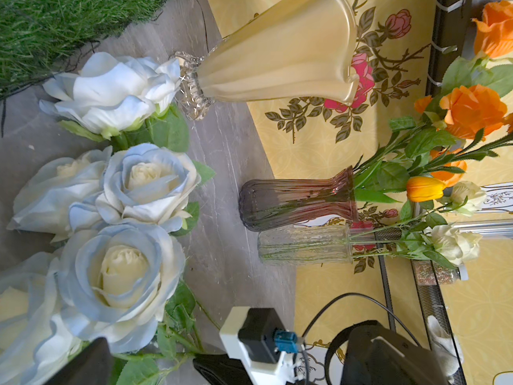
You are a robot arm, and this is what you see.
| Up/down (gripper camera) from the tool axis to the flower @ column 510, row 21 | up |
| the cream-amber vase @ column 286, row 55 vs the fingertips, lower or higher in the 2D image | higher |
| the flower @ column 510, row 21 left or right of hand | right |
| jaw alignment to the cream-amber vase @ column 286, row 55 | right 6 centimetres and up 9 centimetres |
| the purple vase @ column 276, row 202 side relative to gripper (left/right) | right |
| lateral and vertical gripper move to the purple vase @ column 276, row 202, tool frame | right 8 centimetres and down 14 centimetres |
